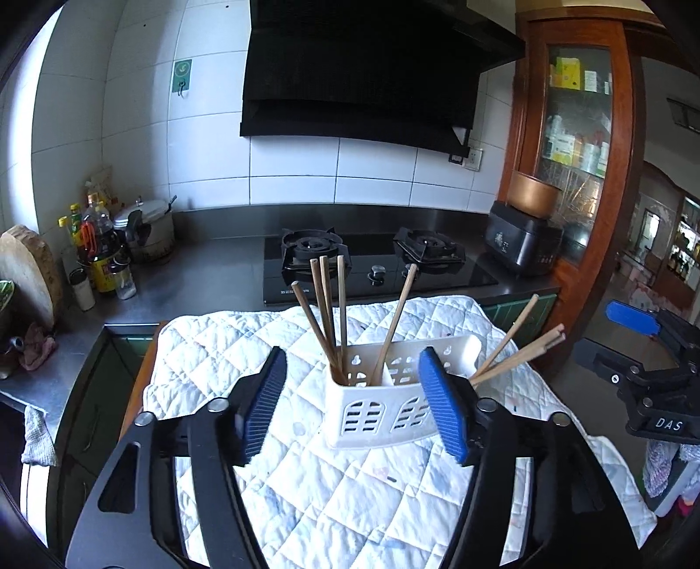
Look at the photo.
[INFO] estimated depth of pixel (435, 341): 31.9 cm
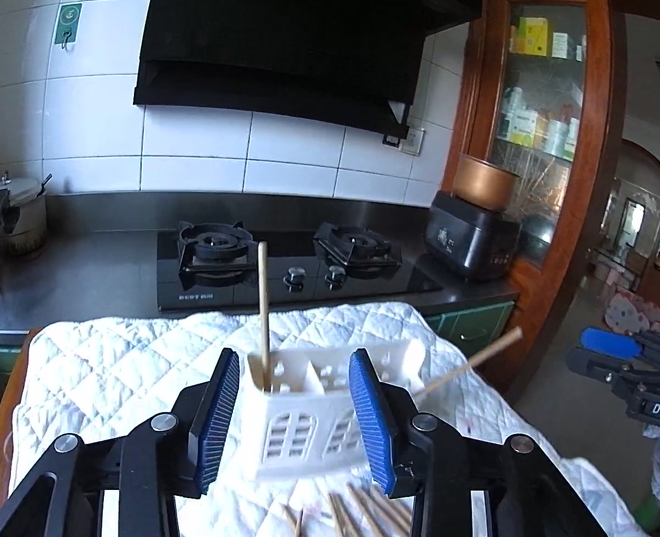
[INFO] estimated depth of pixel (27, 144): 63.8 cm
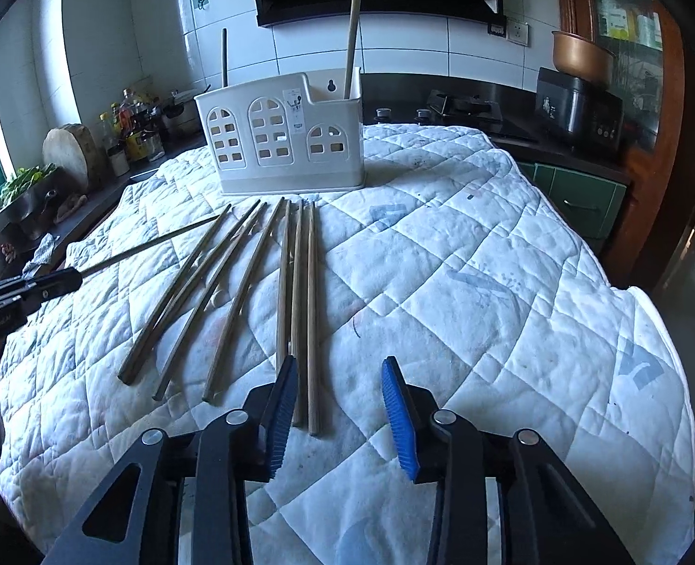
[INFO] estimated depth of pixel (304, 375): 15.8 cm
